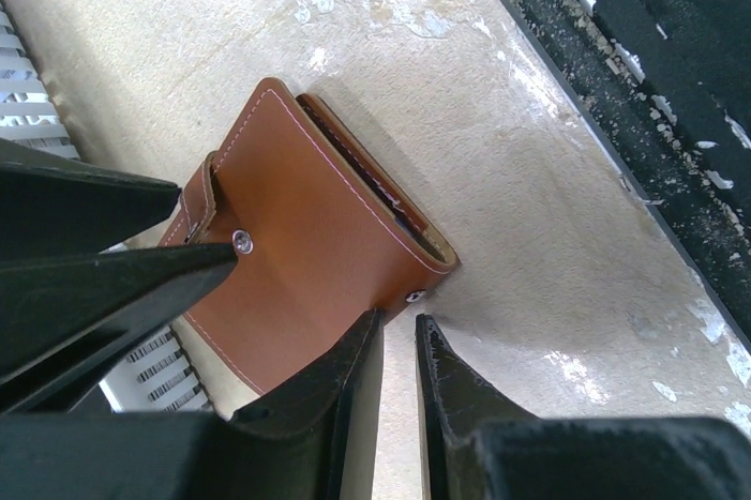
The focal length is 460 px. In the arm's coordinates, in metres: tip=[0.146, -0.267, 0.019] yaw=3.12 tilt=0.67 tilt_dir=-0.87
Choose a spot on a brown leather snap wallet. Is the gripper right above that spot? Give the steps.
Brown leather snap wallet: at (290, 194)
Going straight down, the gripper lands at: (415, 306)
Error right in the picture ≈ -0.034 m
Error up in the picture ≈ 0.039 m
Picture right, in the arm's axes = (cos(yaw), sin(yaw)) = (cos(3.12), sin(3.12)) = (-1.000, 0.022)
Picture up, in the arm's axes = (-sin(yaw), cos(yaw)) = (-0.022, -1.000)
Move = error right · picture right + error up · picture up = -0.034 · (-1.000, 0.022) + 0.039 · (-0.022, -1.000) = (0.033, -0.040) m
Target = tip + move = (0.146, -0.267) + (0.033, -0.040) = (0.179, -0.307) m
Distance to move = √(0.033² + (-0.040)²) = 0.052 m
Lined up (within 0.02 m)? 0.052 ≥ 0.02, so no
